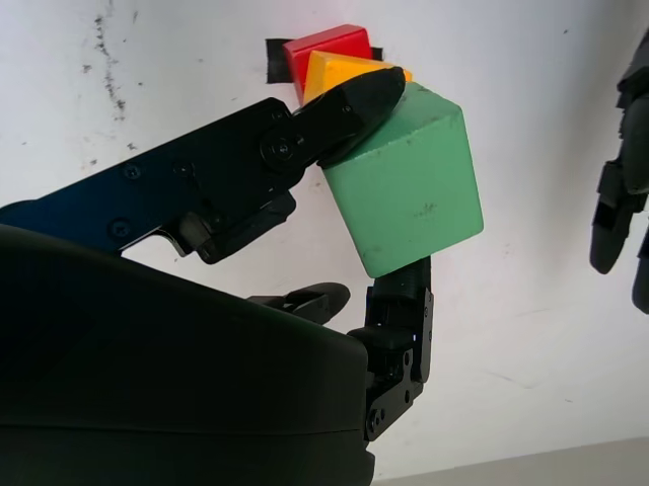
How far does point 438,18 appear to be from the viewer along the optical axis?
11.44 inches

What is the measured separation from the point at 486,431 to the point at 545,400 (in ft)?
0.34

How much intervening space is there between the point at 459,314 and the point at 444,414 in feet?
0.64

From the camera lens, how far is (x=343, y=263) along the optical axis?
390 millimetres

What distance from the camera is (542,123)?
35.4 cm

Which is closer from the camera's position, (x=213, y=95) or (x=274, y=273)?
(x=213, y=95)

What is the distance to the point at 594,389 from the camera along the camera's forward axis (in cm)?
63.2

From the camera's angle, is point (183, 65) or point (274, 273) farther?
point (274, 273)

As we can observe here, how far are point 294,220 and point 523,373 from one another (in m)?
0.42

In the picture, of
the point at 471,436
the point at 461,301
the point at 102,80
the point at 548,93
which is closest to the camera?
the point at 102,80

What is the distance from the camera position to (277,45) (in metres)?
0.28

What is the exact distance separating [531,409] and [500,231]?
14.56 inches

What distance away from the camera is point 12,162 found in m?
0.28

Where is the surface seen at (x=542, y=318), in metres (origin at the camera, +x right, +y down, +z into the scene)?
(0.267, 0.095, 0.506)

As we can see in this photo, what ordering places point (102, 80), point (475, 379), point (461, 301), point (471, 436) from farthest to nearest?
1. point (471, 436)
2. point (475, 379)
3. point (461, 301)
4. point (102, 80)

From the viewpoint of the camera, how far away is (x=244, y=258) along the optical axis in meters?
0.36

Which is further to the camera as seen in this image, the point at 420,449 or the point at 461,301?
the point at 420,449

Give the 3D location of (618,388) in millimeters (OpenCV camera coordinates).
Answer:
(466, 236, 646)

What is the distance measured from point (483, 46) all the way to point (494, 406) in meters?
0.50

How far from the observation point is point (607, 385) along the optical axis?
635 mm

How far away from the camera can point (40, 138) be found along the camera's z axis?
10.97 inches

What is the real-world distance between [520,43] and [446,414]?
48.2 centimetres

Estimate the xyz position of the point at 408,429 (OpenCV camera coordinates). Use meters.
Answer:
(0.108, 0.267, 0.570)
